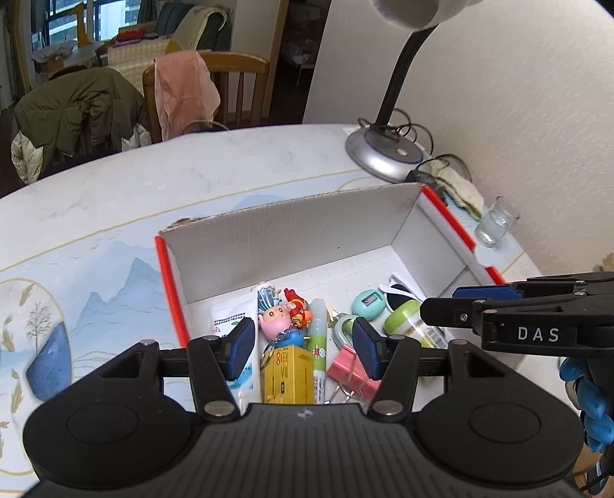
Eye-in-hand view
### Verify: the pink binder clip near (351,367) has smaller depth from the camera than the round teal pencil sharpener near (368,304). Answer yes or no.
yes

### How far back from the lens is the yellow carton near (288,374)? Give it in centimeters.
Around 21.9 cm.

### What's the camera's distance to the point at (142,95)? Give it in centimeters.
I'd say 84.3 cm.

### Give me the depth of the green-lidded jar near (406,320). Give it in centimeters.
About 26.4 cm.

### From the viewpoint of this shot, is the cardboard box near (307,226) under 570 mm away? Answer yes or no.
yes

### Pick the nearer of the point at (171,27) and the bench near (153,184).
The bench near (153,184) is closer.

